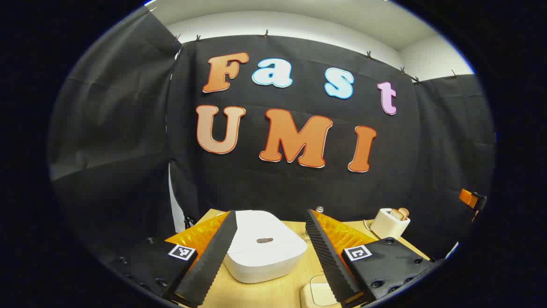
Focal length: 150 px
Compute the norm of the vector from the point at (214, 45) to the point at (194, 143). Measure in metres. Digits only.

0.816

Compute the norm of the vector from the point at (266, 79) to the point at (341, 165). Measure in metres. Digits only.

0.661

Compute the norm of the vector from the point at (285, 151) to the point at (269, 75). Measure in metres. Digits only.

0.486

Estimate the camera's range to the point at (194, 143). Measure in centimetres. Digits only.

85.1

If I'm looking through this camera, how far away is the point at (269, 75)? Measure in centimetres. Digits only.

73.2

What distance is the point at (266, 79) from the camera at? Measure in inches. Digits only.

28.9

